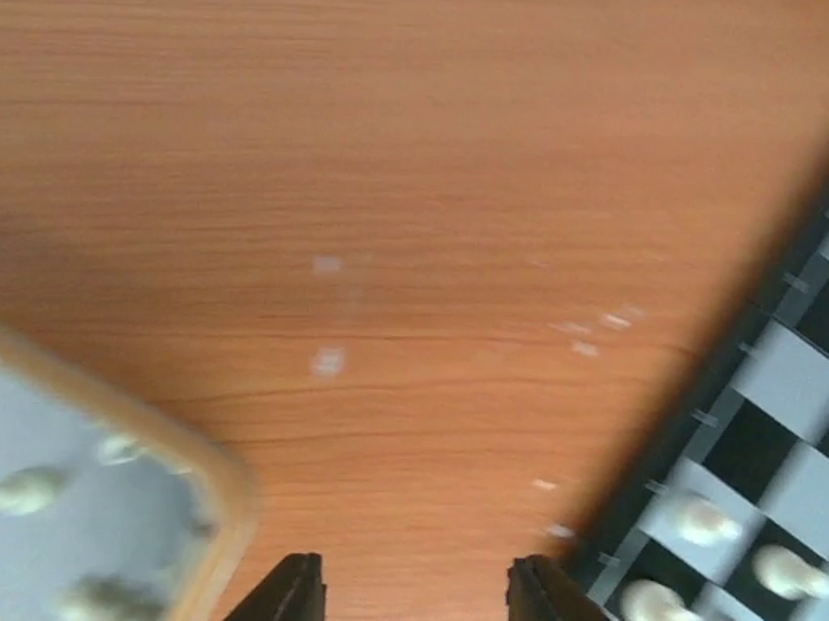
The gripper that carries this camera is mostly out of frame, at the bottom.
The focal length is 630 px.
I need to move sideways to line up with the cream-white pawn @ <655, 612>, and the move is eight centimetres to the right.
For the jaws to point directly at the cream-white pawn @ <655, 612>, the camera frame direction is down.
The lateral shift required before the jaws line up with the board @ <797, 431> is fourteen centimetres to the right.
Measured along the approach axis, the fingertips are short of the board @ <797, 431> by thirteen centimetres.
